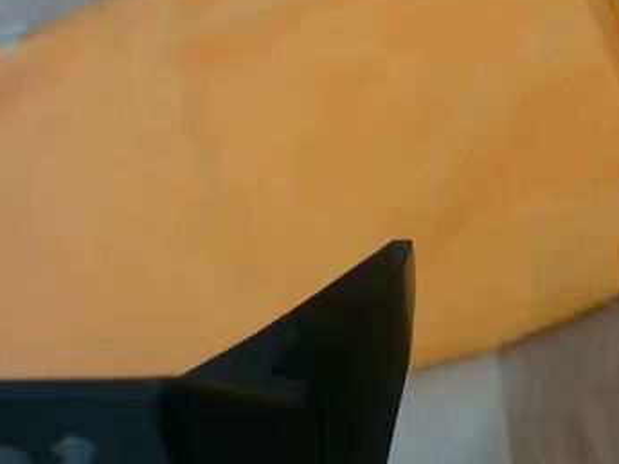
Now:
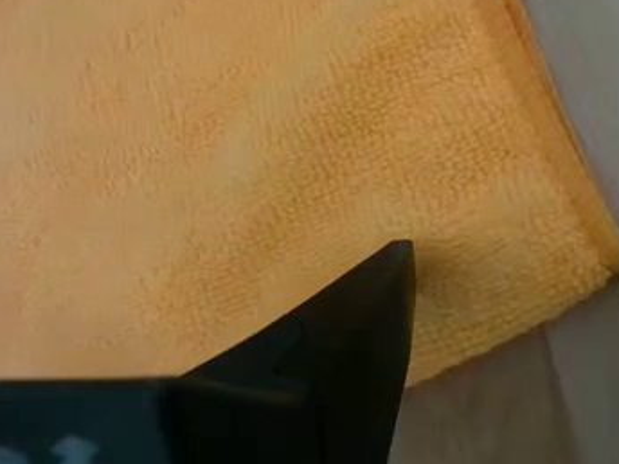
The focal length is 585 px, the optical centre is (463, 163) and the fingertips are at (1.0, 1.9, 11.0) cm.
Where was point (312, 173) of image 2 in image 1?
[490, 178]
